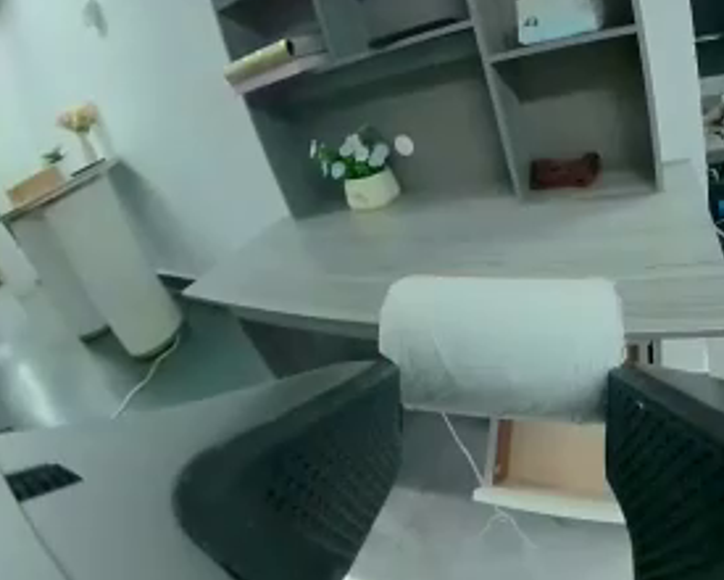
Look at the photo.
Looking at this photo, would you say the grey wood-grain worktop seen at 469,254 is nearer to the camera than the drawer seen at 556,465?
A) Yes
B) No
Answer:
B
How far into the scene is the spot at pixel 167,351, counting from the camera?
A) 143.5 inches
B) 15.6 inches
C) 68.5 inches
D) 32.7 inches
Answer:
C
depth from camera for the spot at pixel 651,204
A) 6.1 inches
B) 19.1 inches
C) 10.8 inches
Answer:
B
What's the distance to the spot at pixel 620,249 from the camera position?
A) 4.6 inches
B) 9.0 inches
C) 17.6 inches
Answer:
C
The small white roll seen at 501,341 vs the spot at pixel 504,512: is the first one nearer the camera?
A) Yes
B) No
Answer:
A
